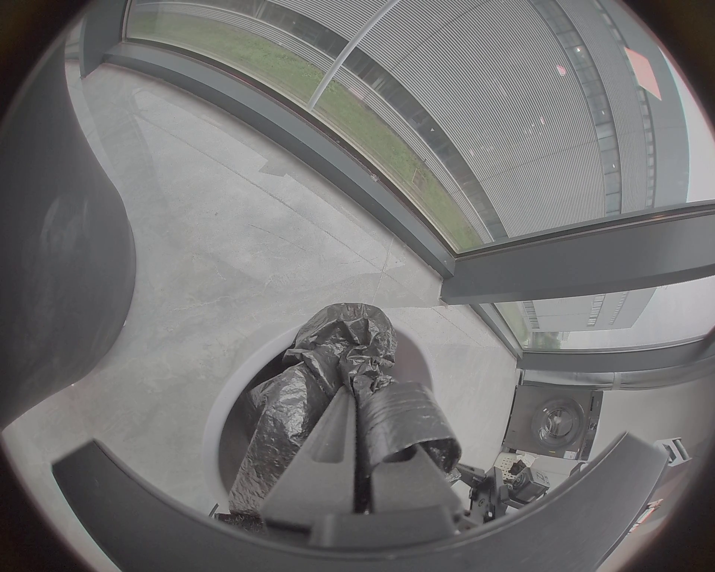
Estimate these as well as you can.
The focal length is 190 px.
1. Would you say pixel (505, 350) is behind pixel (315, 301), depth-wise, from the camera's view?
yes
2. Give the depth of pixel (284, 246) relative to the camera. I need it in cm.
34.8 cm
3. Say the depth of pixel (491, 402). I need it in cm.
93.6 cm
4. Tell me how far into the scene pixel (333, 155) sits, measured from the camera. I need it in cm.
37.6 cm
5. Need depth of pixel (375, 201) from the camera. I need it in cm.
43.8 cm
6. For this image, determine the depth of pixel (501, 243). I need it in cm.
50.2 cm
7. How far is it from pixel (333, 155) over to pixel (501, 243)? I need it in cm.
53.1 cm
